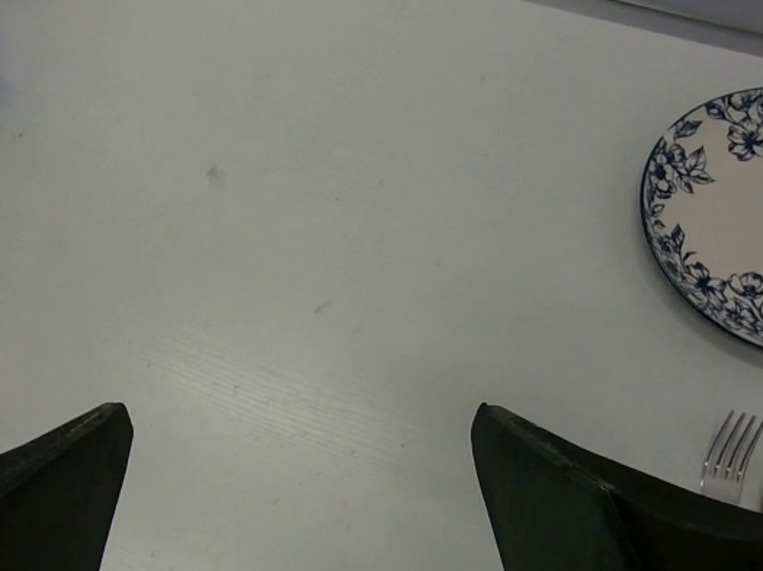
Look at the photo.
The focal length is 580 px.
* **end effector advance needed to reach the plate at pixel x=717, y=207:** 267 mm
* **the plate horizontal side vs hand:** right
